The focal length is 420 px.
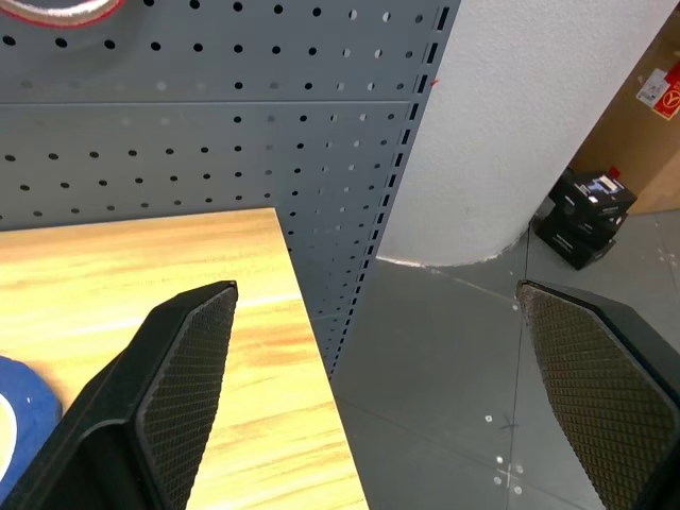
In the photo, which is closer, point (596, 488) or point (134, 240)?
point (596, 488)

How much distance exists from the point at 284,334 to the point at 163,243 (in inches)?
5.08

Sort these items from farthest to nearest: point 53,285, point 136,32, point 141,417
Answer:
point 53,285, point 136,32, point 141,417

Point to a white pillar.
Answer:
(510, 126)

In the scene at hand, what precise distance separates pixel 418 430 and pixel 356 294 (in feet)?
1.52

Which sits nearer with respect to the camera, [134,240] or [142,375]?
[142,375]

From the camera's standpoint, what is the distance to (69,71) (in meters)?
0.25

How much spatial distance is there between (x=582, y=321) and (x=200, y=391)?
73mm

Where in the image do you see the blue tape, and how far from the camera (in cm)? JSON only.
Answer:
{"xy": [21, 425], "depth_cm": 22.0}

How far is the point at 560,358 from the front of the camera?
8.6cm

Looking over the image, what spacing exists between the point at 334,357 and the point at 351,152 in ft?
1.52

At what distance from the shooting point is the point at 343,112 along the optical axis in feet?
1.14

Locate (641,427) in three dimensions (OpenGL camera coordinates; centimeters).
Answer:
(4.6, -2.6, -6.3)

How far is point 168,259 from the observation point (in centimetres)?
33.1

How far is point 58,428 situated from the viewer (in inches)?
2.27

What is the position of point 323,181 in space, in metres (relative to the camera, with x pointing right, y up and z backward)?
(-0.012, 0.069, -0.394)

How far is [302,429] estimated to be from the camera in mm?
255

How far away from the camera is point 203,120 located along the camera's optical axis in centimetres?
30.5

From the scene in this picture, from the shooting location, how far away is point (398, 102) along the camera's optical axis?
1.189 ft
